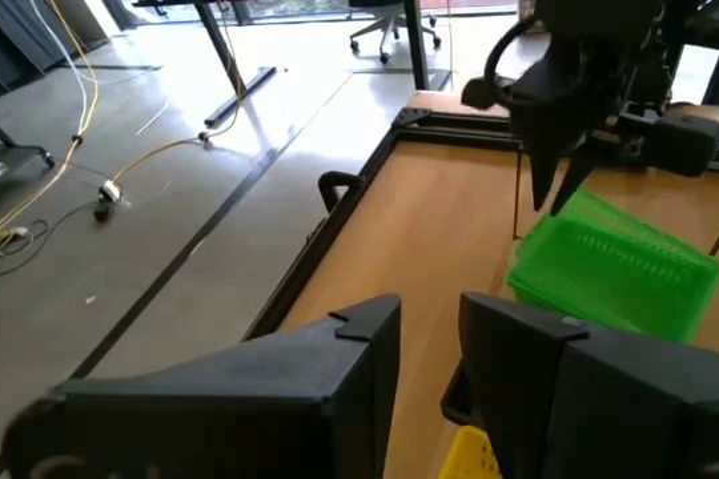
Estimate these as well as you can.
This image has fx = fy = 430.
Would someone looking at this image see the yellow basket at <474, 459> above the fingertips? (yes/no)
No.
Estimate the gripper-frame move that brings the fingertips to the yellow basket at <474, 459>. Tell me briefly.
You'd move 0.056 m right, 0.215 m down and 0.158 m forward.
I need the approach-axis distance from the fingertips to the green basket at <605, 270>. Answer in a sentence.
The approach depth from the fingertips to the green basket at <605, 270> is about 0.315 m.
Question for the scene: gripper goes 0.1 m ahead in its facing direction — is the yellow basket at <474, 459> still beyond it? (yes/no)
yes
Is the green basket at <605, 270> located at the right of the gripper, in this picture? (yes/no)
yes
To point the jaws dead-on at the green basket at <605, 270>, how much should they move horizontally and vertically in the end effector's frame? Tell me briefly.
Go 0.215 m right and 0.124 m down.
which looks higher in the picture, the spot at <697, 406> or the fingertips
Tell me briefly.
In the picture, the fingertips appear higher than the spot at <697, 406>.
